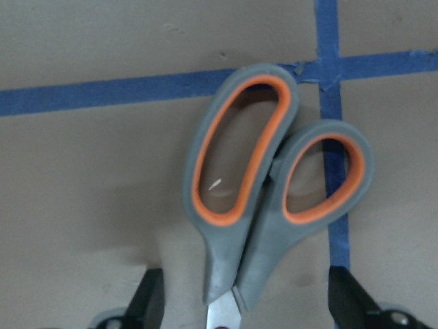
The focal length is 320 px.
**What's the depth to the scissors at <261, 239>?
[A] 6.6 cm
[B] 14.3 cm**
[B] 14.3 cm

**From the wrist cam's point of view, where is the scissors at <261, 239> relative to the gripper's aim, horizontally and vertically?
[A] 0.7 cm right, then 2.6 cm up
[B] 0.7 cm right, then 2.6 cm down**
[A] 0.7 cm right, then 2.6 cm up

